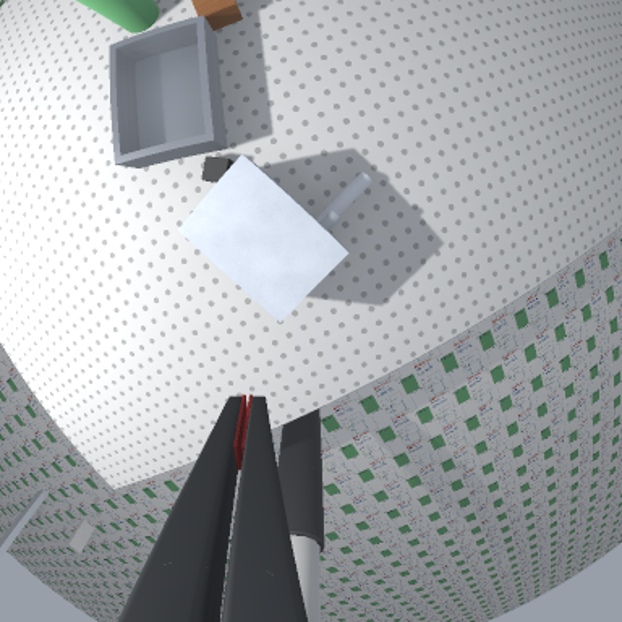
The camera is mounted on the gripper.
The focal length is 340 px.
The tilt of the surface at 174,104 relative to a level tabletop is 0°.
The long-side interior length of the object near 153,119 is 12 centimetres.
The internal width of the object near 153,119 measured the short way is 8 centimetres.
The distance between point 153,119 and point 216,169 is 10 centimetres.
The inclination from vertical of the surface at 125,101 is 0°.
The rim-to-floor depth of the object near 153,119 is 4 centimetres.
